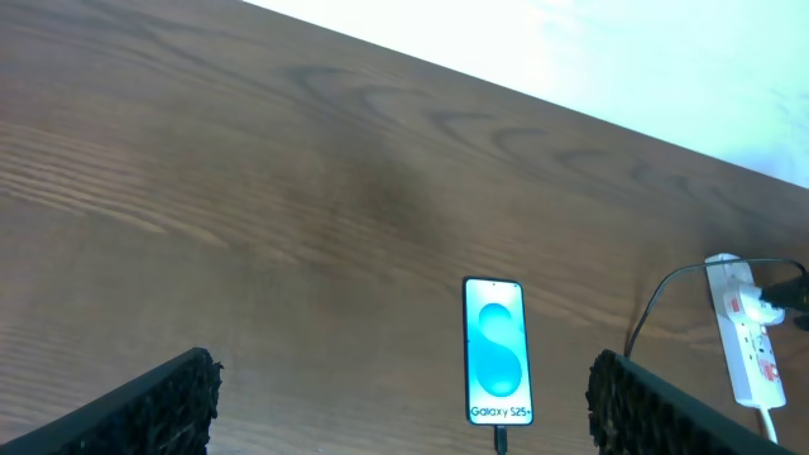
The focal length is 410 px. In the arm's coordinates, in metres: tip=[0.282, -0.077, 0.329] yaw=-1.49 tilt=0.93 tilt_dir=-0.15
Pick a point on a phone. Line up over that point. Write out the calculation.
Phone: pixel (496, 336)
Where the gripper would land: (299, 408)
Gap right in the picture ≈ 0.208 m
Gap up in the picture ≈ 0.079 m
Picture right, in the arm's axes = (cos(yaw), sin(yaw)) = (cos(-1.49), sin(-1.49)) = (0.081, -0.997)
Picture up, in the arm's axes = (-sin(yaw), cos(yaw)) = (0.997, 0.081)
Move = gap right × picture right + gap up × picture up = 0.208 × (0.081, -0.997) + 0.079 × (0.997, 0.081) = (0.096, -0.201) m
Goal = tip + move = (0.282, -0.077) + (0.096, -0.201) = (0.378, -0.278) m
Distance to move = √(0.096² + (-0.201)²) = 0.223 m
Lined up before moving (within 0.02 m)? 0.223 ≥ 0.02, so no
